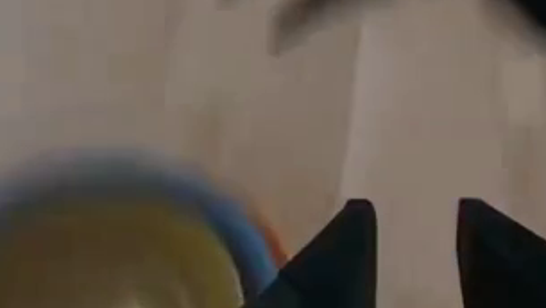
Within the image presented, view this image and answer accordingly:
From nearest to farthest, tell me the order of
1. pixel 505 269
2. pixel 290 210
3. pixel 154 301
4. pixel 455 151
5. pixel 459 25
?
pixel 505 269 → pixel 154 301 → pixel 290 210 → pixel 455 151 → pixel 459 25

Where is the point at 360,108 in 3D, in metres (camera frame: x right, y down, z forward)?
(0.065, -0.033, 0.420)

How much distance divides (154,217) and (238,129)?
0.401 ft

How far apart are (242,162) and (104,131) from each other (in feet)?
0.281

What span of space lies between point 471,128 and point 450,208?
7.3 centimetres

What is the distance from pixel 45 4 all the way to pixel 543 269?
0.398m

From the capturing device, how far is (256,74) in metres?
0.415

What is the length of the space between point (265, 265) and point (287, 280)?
21.4 centimetres

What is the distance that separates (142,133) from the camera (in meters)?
0.381

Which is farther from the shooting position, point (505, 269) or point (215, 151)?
point (215, 151)

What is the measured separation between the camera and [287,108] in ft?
1.341

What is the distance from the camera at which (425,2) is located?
0.477 metres

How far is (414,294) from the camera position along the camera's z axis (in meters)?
0.370

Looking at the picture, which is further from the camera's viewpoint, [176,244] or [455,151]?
[455,151]

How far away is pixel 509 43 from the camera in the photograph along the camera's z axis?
477mm

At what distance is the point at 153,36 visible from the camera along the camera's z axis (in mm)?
412

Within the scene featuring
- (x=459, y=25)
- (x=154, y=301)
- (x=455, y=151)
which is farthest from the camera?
(x=459, y=25)

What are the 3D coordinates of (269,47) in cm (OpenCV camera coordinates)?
(-0.1, -7.8, 42.6)

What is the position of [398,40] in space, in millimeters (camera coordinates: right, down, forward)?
(101, -91, 454)

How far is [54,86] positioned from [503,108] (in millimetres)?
326

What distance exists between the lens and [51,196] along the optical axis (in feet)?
0.918

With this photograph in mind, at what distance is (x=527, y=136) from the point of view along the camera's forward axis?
43.9cm
